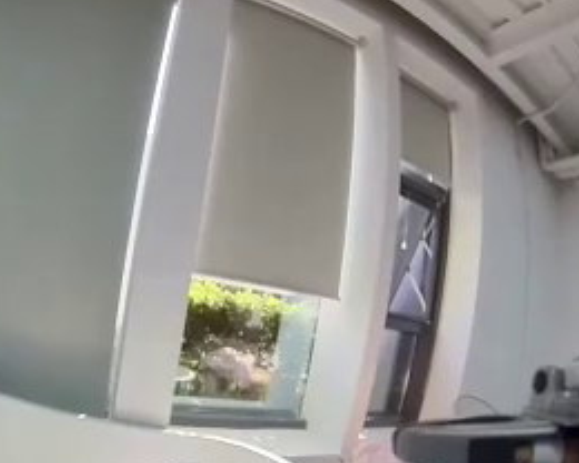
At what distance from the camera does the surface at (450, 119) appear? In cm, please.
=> It's roughly 241.2 centimetres from the lens.
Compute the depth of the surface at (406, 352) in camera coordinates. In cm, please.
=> 216.9 centimetres, roughly.
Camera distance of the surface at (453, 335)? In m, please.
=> Maybe 2.014 metres.
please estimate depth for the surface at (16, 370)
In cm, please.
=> Maybe 85.6 centimetres.
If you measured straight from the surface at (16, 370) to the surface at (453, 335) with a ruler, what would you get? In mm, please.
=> ~2290 millimetres
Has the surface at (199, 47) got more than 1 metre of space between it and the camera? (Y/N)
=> Y
